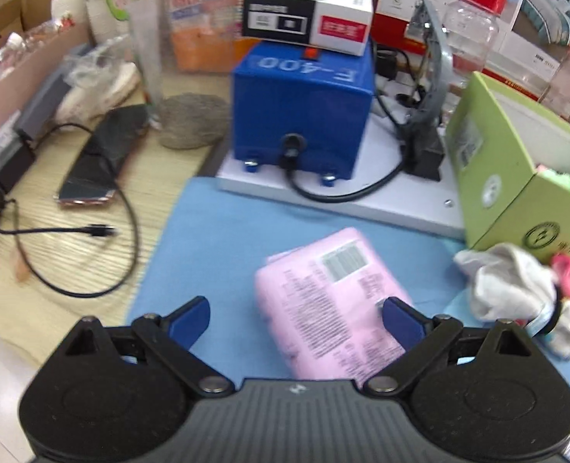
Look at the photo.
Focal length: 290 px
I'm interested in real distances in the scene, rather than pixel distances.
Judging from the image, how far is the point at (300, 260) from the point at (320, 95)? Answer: around 104 mm
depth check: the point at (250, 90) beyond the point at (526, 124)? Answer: no
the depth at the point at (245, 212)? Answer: around 215 mm
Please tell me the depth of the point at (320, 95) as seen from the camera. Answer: around 166 mm
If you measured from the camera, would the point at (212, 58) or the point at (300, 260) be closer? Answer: the point at (300, 260)
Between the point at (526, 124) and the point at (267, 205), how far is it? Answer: around 293 mm
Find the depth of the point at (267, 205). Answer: around 219 mm
